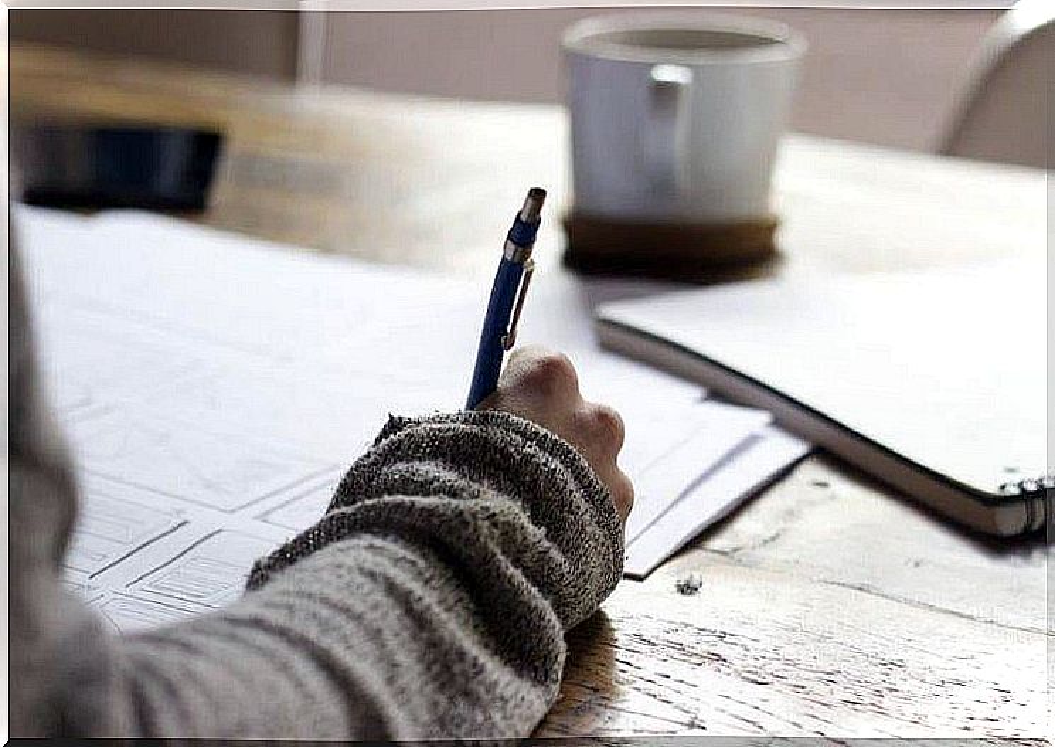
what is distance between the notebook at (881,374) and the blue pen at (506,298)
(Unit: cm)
26 cm.
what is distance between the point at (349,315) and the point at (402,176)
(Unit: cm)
30 cm.
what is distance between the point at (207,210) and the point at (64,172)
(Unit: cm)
10 cm.
